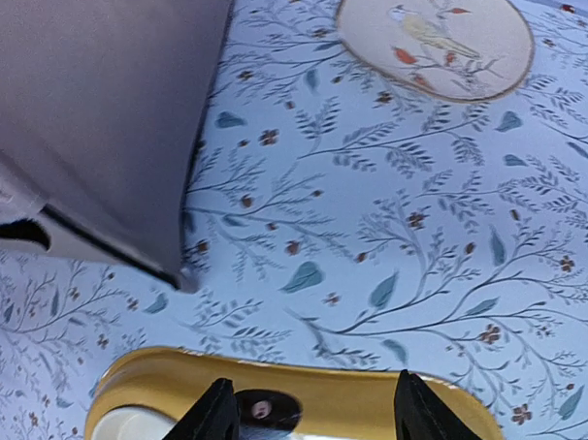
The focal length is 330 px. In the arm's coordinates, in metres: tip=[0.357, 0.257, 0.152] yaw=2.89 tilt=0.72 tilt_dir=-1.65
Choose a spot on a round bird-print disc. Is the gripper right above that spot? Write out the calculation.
Round bird-print disc: at (438, 33)
Where the gripper would land: (344, 346)
Error right in the picture ≈ 0.109 m
Error up in the picture ≈ 0.278 m
Picture right, in the arm's axes = (cos(yaw), sin(yaw)) = (cos(2.89), sin(2.89)) = (-0.969, 0.249)
Picture up, in the arm's axes = (-sin(yaw), cos(yaw)) = (-0.249, -0.969)
Move = error right × picture right + error up × picture up = 0.109 × (-0.969, 0.249) + 0.278 × (-0.249, -0.969) = (-0.175, -0.242) m
New position = tip + move = (0.357, 0.257) + (-0.175, -0.242) = (0.182, 0.015) m
Length of the move = √((-0.175)² + (-0.242)²) = 0.299 m
Lined up (within 0.02 m)? 0.299 ≥ 0.02, so no
